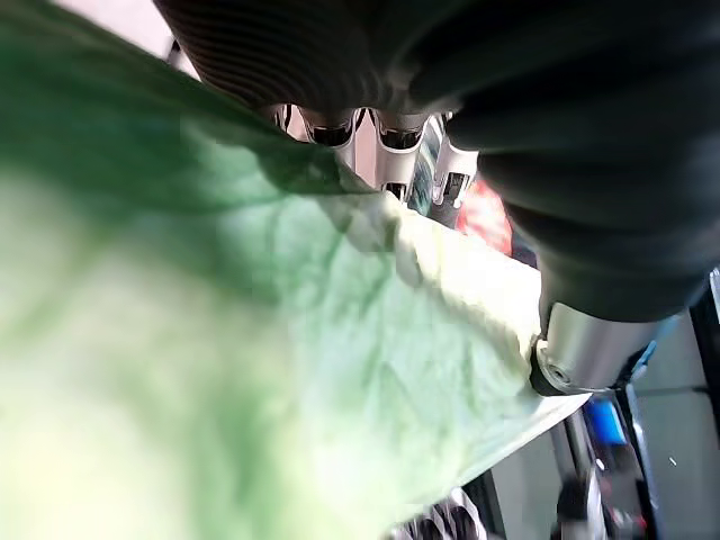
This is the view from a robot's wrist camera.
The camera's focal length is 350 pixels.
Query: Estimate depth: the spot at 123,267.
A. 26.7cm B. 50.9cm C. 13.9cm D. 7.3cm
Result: D.
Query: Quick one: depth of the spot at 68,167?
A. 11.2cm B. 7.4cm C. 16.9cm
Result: B.
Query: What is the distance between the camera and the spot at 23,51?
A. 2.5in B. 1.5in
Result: A.
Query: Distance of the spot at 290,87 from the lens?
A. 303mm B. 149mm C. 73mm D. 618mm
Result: C.
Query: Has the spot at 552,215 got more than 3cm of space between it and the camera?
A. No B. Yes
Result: B.
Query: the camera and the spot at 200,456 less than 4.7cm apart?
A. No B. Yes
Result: A.
